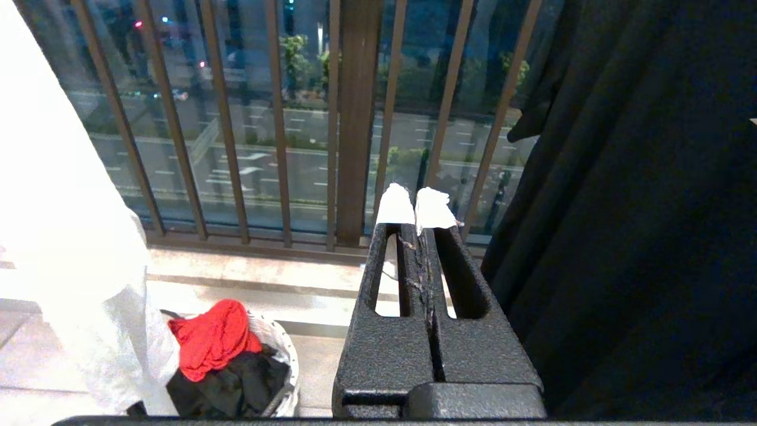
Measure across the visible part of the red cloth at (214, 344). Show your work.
True span ≈ 12.7 cm
Edge pixels: (201, 315), (225, 366)
Span in pixels = sqrt((225 - 201)^2 + (366 - 315)^2) = 56 px
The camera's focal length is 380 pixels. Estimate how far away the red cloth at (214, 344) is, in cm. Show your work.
Depth = focal length * true span / span in pixels = 380 * 12.7 / 56 = 86.2 cm
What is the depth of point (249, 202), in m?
1.09
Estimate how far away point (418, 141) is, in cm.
92.8
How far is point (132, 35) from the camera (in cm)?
80.2
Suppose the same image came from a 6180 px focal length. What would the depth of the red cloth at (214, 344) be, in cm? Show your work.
Depth = focal length * true span / span in pixels = 6180 * 12.7 / 56 = 1401.5 cm
